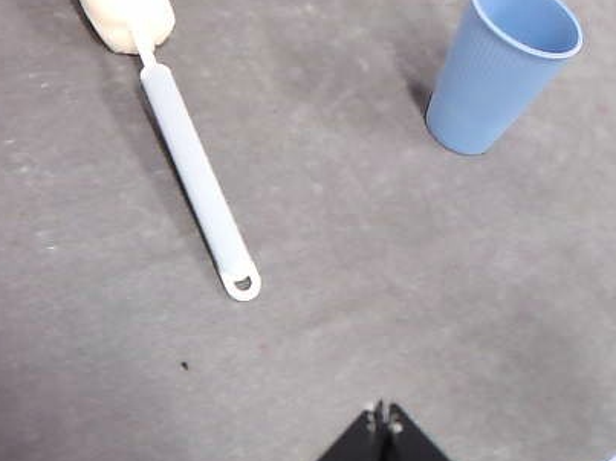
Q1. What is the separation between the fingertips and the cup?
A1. 37.6 centimetres

